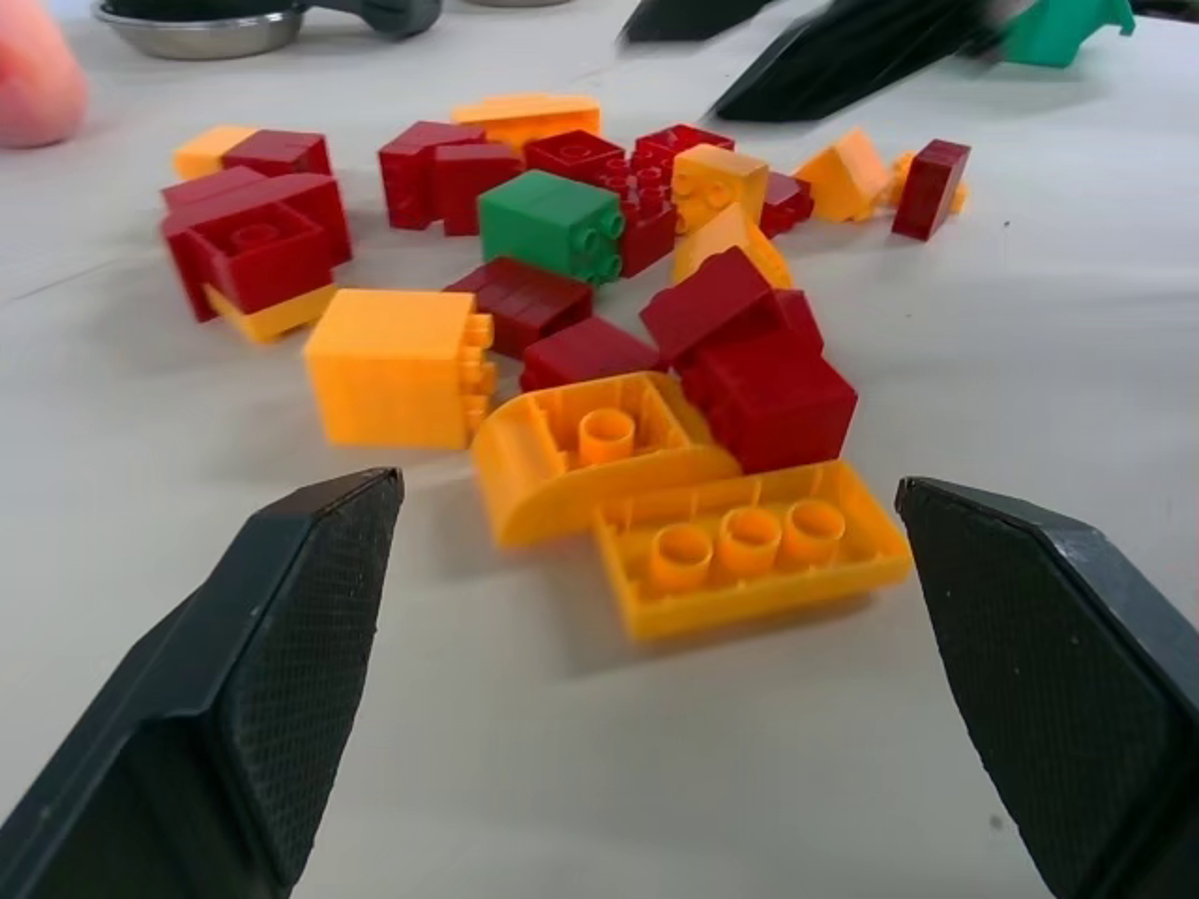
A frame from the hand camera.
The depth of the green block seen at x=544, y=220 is 23.6 centimeters.
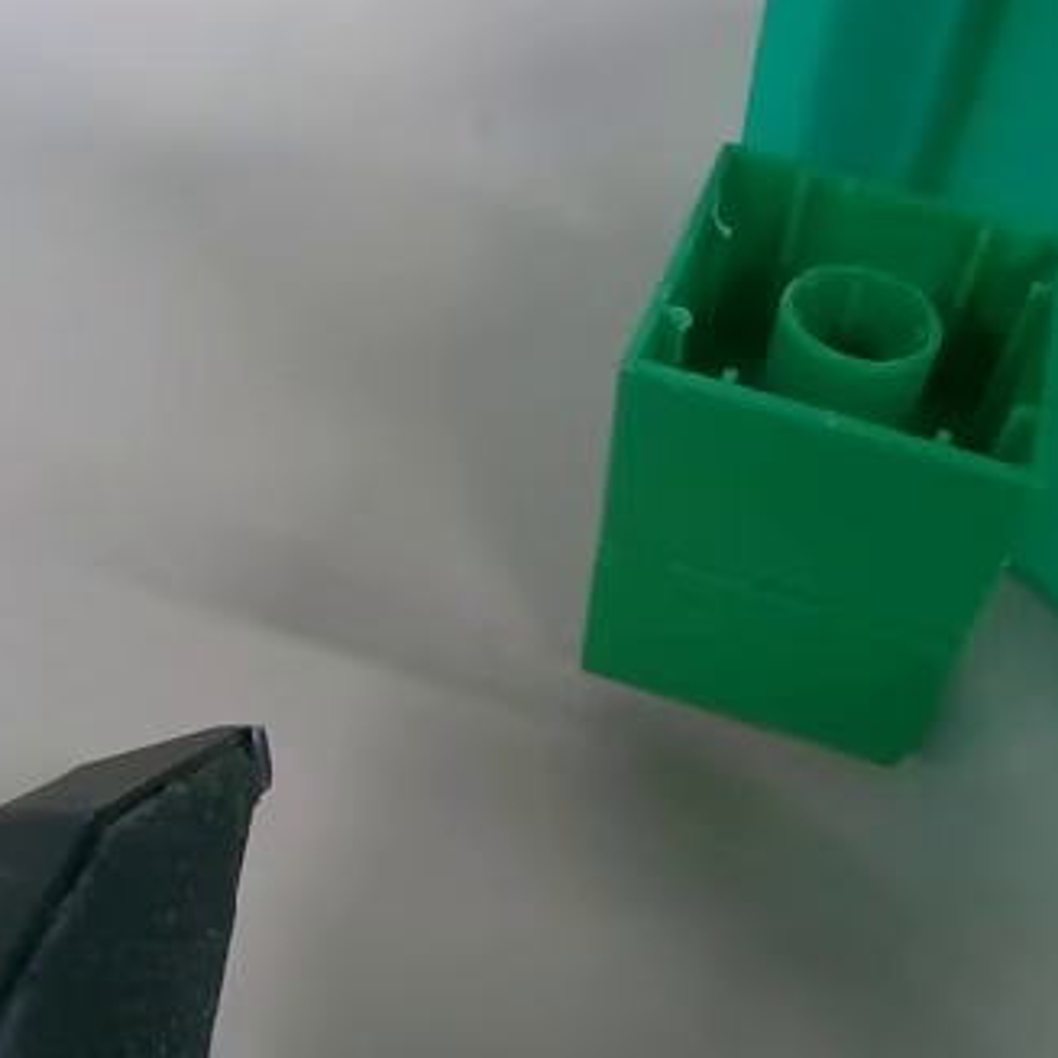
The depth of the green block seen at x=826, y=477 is 11.0 centimeters.
